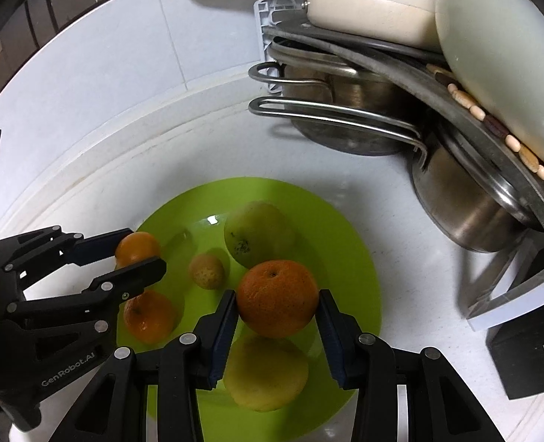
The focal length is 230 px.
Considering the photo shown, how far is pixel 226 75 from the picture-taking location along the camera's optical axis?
295mm

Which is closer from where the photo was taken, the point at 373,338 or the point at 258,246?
the point at 373,338

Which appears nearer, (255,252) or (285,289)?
(285,289)

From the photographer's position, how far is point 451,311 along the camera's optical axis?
0.137m

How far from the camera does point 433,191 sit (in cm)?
17.0

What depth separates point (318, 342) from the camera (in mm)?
136

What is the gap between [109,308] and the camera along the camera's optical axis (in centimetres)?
8.5

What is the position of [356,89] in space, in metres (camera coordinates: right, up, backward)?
(0.074, 0.119, -0.171)

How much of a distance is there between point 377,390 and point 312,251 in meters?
0.127

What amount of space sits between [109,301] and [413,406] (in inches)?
5.38

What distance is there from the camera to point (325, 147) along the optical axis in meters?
0.253

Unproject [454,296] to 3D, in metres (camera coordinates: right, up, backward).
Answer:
(0.158, -0.063, -0.143)

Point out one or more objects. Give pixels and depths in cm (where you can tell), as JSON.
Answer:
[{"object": "black box", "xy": [530, 357]}, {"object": "larger orange", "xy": [277, 298], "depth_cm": 9.7}, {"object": "yellow fruit", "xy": [266, 372], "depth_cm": 9.5}, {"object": "green pear-like fruit", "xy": [257, 233], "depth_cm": 14.3}, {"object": "small tan fruit", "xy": [207, 271], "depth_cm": 15.4}, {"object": "lime-green plate", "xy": [348, 238], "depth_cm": 16.4}]

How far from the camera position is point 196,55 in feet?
0.834

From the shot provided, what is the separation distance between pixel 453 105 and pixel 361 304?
13.8cm

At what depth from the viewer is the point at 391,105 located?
17.4 cm

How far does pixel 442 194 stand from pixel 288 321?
0.171 m

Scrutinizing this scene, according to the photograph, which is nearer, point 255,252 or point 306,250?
point 255,252
